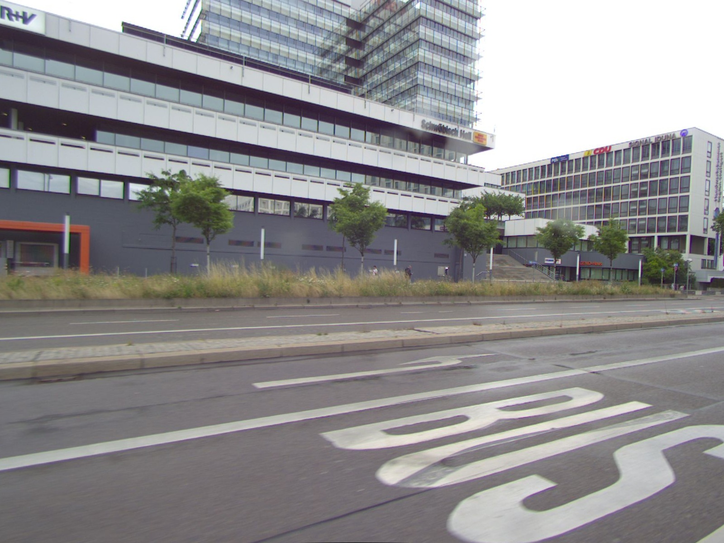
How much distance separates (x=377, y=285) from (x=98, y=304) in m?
13.0

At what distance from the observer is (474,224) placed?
29.9m

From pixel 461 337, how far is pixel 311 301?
11.7 meters

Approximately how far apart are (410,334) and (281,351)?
9.51 feet

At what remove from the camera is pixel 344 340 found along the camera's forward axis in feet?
27.7

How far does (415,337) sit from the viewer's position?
933 cm

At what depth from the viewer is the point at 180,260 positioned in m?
38.0

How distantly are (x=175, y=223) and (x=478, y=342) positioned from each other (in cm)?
3392

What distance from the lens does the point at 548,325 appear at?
11837mm

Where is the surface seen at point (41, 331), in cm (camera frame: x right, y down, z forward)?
(-714, 129, 986)

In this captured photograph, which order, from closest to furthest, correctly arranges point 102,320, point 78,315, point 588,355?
point 588,355, point 102,320, point 78,315

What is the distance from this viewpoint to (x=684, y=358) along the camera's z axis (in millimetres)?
8457

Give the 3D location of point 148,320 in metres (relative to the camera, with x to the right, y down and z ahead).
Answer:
(-6.26, 1.37, 12.98)

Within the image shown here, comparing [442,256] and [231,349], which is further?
[442,256]

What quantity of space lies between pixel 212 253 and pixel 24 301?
2412cm

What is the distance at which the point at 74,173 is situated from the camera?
33.8 m

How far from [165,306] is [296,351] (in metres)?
11.4

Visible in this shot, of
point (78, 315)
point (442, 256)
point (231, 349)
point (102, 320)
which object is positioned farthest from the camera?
point (442, 256)

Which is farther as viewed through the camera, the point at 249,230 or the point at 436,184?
the point at 436,184

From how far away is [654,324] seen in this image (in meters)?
14.7

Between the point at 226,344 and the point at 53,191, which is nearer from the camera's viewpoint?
the point at 226,344

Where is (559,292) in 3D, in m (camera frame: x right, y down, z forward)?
(14.03, 1.42, 31.67)

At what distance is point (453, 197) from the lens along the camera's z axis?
173ft
